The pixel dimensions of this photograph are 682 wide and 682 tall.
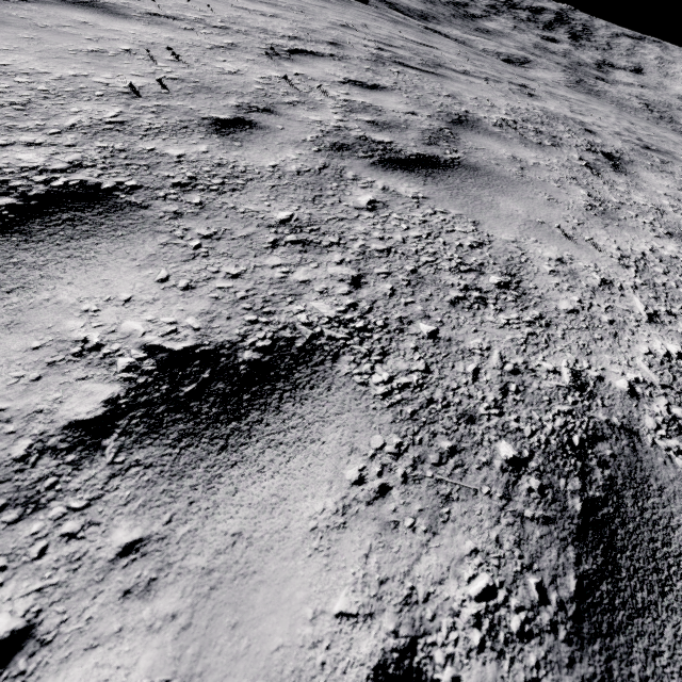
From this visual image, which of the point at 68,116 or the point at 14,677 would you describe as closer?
the point at 14,677

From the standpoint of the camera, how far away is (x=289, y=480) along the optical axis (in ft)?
2.75

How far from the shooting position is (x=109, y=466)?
0.77 meters

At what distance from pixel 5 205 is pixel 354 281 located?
133 centimetres

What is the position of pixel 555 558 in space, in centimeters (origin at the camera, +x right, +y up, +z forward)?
(54, -54, 85)

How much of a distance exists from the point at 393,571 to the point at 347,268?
111cm

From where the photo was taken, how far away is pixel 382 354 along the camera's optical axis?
119cm

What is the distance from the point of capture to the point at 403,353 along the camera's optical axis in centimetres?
121

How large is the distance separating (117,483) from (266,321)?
62cm

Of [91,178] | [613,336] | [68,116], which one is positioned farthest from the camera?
[68,116]

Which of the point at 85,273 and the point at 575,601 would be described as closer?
the point at 575,601

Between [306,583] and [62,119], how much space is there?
2.41 metres

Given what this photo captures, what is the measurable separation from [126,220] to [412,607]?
159 centimetres

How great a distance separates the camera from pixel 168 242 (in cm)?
134

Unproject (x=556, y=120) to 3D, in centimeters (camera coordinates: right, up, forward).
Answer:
(329, 336, 520)

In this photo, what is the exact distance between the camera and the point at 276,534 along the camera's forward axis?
29.7 inches

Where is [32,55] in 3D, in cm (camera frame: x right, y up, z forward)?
(-206, 191, 228)

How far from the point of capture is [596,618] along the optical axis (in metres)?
0.78

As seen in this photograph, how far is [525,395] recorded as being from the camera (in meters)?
1.21

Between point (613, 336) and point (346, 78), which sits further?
point (346, 78)

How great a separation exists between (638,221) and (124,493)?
3900 mm

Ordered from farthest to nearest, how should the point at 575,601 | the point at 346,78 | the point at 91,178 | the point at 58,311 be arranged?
the point at 346,78 → the point at 91,178 → the point at 58,311 → the point at 575,601

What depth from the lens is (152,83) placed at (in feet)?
7.86
